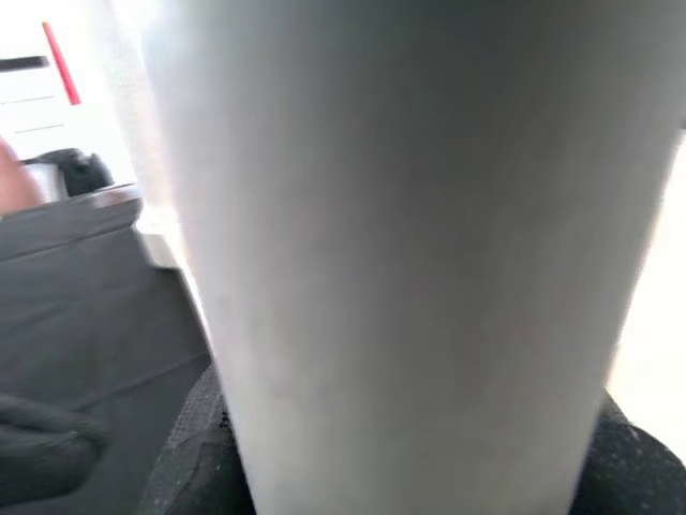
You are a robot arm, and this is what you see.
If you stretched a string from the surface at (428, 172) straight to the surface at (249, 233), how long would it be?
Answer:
Close to 1.9cm.
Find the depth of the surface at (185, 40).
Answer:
That's 3.9cm.
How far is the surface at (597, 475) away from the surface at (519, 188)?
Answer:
About 4.6cm, straight-line.
